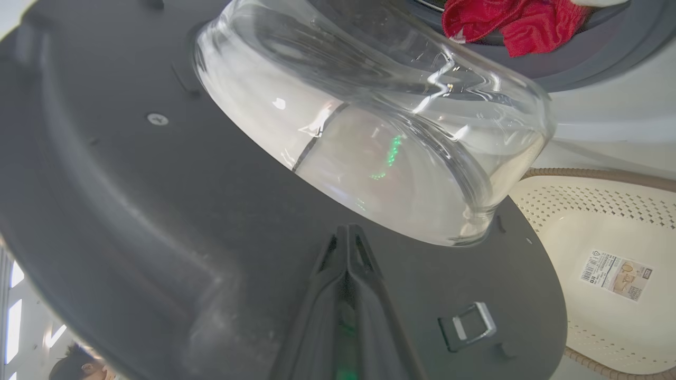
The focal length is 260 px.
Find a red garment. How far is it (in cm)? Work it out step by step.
Location: (538, 24)
Opposite edges: (443, 28), (578, 28)
Span in pixels = 578 − 443 = 135 px
True span ≈ 13.7 cm
Depth = focal length × true span ÷ span in pixels = 260 × 13.7 ÷ 135 = 26.4 cm
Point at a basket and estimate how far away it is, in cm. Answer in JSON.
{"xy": [604, 217], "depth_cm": 38.7}
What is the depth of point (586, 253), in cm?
39.7
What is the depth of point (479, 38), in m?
0.30
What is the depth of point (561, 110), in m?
0.27
